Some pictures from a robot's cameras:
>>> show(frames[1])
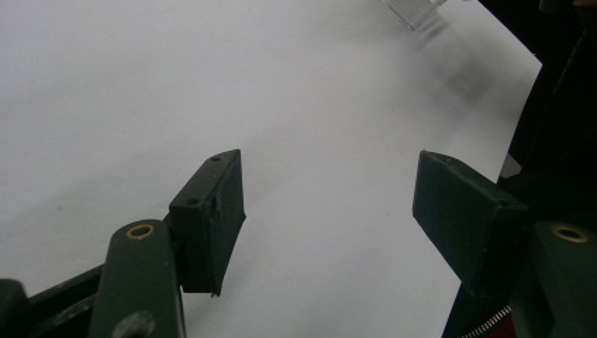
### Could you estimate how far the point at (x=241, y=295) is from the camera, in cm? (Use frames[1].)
About 14.5 cm.

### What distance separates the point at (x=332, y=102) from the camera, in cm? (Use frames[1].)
About 23.1 cm.

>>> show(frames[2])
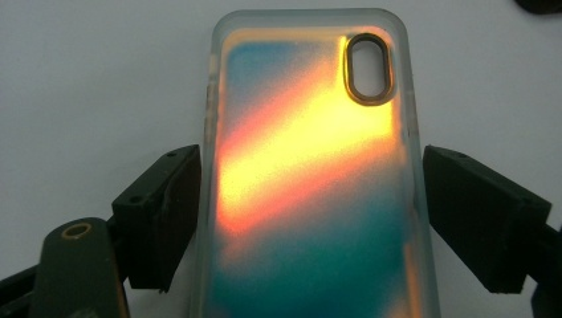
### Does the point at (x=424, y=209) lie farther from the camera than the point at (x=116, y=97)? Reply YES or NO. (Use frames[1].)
NO.

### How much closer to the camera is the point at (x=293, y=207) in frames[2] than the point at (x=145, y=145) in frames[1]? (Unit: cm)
7.0 cm.

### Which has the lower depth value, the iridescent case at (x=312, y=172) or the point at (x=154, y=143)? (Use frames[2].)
The iridescent case at (x=312, y=172).

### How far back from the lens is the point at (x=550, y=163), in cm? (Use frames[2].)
About 10.9 cm.

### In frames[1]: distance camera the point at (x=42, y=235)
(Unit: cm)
About 12.3 cm.

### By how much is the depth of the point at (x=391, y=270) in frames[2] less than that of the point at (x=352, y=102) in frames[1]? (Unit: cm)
16.0 cm.

